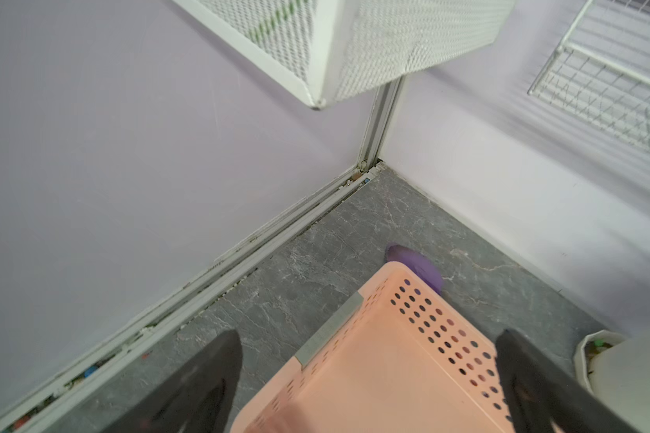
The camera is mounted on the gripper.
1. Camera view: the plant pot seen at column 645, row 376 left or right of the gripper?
Right.
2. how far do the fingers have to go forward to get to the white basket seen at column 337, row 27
3.6 cm.
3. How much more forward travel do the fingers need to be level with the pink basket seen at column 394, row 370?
12.5 cm.
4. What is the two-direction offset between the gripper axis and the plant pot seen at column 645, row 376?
31.3 cm right, 21.1 cm down.
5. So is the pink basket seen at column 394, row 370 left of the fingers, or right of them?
Right.
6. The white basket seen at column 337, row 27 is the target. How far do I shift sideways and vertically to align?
0.8 cm left, 9.5 cm up.
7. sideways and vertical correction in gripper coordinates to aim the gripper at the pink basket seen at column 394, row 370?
3.7 cm right, 21.9 cm down.
